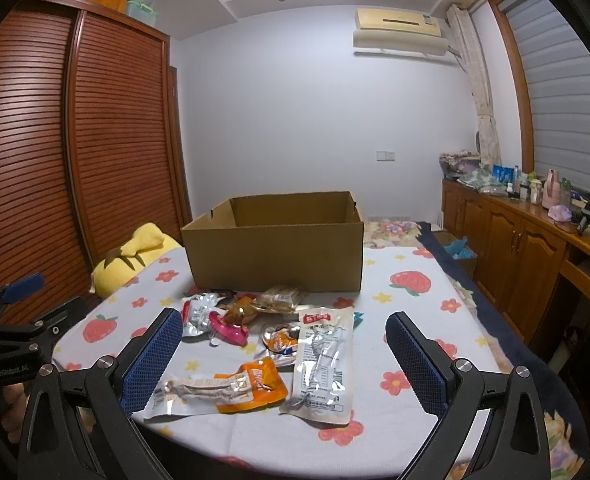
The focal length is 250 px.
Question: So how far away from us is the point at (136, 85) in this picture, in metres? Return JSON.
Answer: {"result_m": 0.890}

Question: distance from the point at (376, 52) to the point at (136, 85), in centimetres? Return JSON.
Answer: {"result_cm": 197.3}

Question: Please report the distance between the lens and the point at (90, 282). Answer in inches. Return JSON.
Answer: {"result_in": 29.5}

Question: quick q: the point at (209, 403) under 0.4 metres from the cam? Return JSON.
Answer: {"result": true}

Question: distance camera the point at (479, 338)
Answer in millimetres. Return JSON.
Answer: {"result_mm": 244}

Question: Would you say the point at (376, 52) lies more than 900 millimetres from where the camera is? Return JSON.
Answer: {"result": true}

